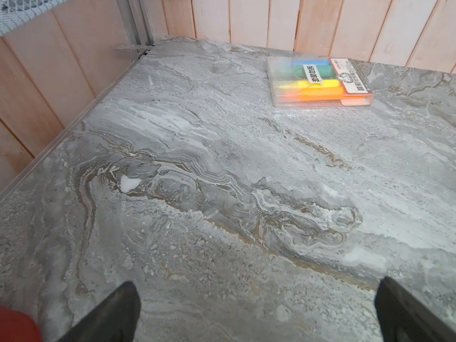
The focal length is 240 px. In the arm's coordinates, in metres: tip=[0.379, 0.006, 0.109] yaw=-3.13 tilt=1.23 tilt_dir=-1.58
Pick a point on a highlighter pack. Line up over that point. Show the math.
Highlighter pack: at (320, 81)
Going straight down, the gripper lands at: (253, 336)
Offset right in the image ≈ 0.091 m
Offset up in the image ≈ 0.268 m
Image right, in the arm's axes = (cos(yaw), sin(yaw)) = (cos(-3.13), sin(-3.13)) = (-1.000, -0.012)
Image up, in the arm's axes = (-sin(yaw), cos(yaw)) = (0.012, -1.000)
Move = offset right * image right + offset up * image up = 0.091 * (-1.000, -0.012) + 0.268 * (0.012, -1.000) = (-0.088, -0.269) m
New position = tip + move = (0.379, 0.006) + (-0.088, -0.269) = (0.291, -0.263) m
Distance to move = sqrt((-0.088)^2 + (-0.269)^2) = 0.283 m
Lined up before the move (within 0.02 m)? 0.283 >= 0.02, so no
